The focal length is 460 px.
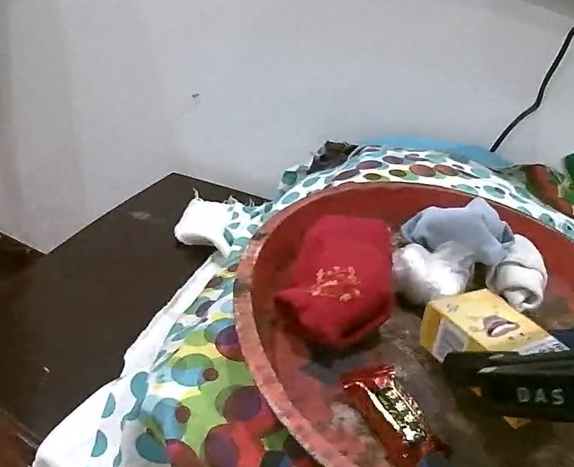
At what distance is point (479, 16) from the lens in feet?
1.547

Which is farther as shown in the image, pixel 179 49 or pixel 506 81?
pixel 179 49

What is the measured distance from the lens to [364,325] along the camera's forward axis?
254 millimetres

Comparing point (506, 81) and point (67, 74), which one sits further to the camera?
point (67, 74)

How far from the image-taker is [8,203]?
1137mm

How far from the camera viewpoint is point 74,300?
1.627ft

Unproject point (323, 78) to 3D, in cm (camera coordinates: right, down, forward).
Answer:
(4.3, -21.3, 60.1)

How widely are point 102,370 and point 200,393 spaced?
0.773 feet

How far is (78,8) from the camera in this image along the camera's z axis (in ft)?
2.418

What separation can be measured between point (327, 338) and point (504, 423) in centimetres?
11.4

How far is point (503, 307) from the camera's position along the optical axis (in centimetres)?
24.6

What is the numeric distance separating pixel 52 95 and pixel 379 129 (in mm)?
694

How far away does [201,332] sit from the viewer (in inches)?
10.66

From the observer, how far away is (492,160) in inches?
19.93

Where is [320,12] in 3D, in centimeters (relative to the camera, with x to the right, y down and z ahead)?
(3.4, -29.7, 56.2)

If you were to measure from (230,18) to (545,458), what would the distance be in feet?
2.131

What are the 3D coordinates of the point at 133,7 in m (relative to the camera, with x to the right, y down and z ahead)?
(-0.265, -0.394, 0.685)

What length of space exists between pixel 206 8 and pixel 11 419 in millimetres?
587

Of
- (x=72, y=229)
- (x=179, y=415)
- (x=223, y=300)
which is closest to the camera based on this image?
(x=179, y=415)

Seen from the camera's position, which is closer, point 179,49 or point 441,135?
point 441,135

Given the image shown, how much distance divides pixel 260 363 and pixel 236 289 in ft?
0.174

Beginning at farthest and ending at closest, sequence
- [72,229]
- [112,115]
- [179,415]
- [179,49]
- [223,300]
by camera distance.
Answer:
[72,229], [112,115], [179,49], [223,300], [179,415]

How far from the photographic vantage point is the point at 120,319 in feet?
1.553
